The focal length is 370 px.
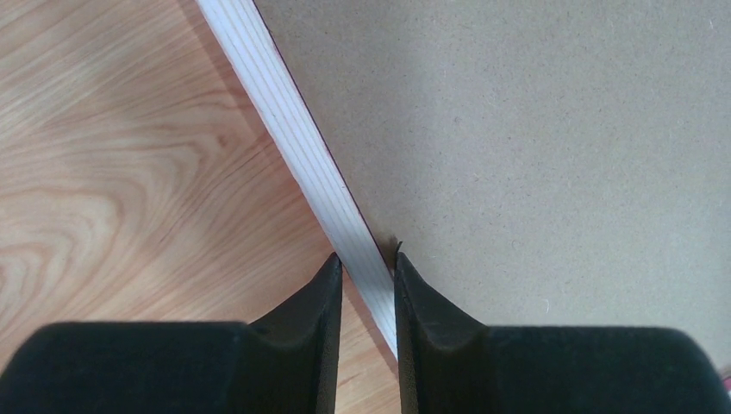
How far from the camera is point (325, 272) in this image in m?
0.116

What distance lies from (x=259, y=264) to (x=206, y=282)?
2.3 centimetres

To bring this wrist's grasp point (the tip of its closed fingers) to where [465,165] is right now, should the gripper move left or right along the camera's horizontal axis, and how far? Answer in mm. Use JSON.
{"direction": "right", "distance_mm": 38}

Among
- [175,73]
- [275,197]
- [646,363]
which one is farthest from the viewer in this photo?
[275,197]

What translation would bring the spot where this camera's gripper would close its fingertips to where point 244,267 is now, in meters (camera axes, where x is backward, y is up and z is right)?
(-0.002, -0.005, -0.051)

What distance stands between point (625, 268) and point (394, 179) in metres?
0.126

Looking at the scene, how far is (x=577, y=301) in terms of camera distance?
180 millimetres

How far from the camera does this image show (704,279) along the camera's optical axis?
191 mm

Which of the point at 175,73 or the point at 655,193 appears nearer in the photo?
the point at 175,73

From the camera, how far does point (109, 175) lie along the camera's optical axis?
0.129 m

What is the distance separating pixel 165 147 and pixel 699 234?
24.0cm

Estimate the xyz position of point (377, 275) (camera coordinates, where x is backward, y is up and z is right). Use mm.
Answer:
(-148, -26, 2)

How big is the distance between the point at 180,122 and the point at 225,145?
0.016m

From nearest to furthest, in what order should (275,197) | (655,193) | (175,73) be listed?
(175,73)
(275,197)
(655,193)

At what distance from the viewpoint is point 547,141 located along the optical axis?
149 mm

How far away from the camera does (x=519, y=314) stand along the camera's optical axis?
0.178 m

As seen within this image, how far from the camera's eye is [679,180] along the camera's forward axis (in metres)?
0.167

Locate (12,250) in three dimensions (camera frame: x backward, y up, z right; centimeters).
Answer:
(-13.1, -1.4, -12.8)

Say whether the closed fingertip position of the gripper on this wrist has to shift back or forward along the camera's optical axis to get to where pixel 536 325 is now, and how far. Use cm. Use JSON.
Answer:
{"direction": "forward", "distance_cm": 3.1}

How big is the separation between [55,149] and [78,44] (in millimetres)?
36

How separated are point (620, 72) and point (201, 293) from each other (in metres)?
0.189

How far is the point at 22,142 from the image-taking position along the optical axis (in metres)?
0.121

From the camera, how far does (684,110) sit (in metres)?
0.155

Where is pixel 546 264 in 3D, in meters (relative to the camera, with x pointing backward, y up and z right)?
(-0.170, -0.025, 0.080)

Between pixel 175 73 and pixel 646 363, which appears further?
pixel 175 73

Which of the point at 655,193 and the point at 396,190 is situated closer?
the point at 396,190

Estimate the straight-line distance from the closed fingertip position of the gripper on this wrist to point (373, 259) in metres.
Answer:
0.004
